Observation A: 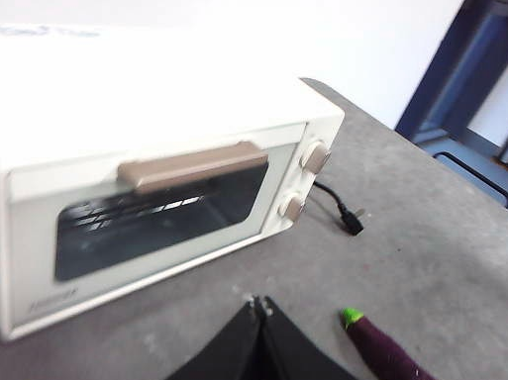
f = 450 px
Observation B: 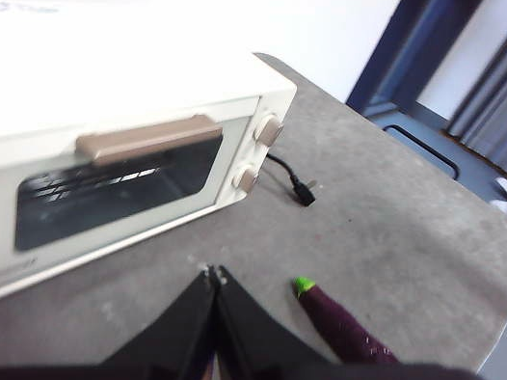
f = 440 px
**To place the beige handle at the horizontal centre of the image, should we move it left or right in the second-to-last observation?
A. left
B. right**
B. right

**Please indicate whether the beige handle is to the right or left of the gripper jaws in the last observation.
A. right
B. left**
B. left

